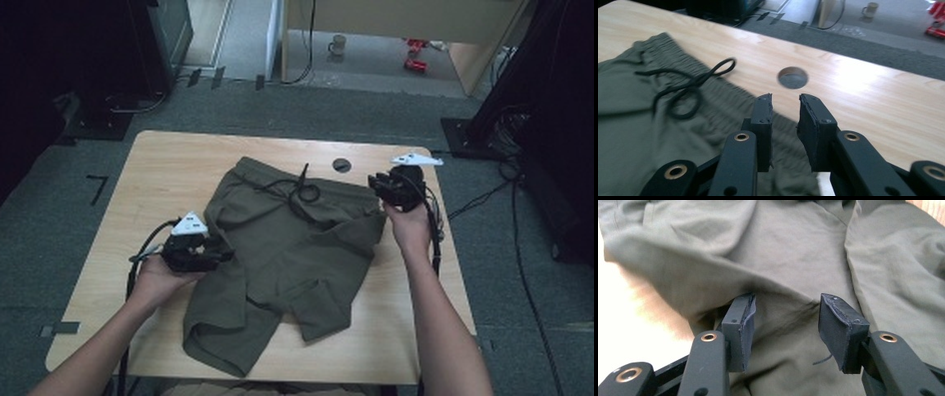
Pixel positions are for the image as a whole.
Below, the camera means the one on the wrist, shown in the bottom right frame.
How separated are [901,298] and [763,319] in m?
0.154

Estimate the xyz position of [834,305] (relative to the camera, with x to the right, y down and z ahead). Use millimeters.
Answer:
(31, 3, 87)

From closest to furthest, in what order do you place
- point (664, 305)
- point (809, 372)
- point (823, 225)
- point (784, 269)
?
point (809, 372), point (664, 305), point (784, 269), point (823, 225)

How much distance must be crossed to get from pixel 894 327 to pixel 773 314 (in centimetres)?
11.9

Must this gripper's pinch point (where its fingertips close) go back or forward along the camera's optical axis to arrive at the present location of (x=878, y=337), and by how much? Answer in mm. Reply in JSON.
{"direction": "back", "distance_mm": 47}

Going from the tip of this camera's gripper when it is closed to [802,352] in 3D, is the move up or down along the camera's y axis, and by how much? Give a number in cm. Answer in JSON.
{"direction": "down", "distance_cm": 2.9}

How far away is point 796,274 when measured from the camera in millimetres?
179

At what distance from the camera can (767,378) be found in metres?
0.111

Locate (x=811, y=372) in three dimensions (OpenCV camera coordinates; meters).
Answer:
(0.026, 0.048, 0.114)

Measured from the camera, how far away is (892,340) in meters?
0.064

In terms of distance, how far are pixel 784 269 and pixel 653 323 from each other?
0.122 m

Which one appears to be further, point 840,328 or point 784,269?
point 784,269

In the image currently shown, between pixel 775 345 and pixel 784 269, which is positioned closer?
pixel 775 345

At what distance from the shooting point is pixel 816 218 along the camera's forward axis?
0.743 ft

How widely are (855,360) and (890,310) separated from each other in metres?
0.130

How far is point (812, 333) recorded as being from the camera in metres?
0.130

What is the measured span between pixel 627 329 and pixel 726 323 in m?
0.107

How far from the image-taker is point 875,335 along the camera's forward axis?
0.067 m

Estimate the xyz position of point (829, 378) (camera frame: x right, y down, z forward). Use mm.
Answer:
(37, 52, 115)

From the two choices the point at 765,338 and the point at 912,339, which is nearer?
the point at 765,338

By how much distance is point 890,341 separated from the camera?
0.064 meters

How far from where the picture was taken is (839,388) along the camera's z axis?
0.371 feet

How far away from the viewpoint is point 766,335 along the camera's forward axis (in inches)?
4.87

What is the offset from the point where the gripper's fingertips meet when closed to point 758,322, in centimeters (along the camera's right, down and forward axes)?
(-1.9, 0.9, 0.7)

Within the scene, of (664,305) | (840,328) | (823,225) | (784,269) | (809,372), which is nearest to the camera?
(840,328)

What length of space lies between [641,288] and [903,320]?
238 mm

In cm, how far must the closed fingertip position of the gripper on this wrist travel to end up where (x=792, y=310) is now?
1.4
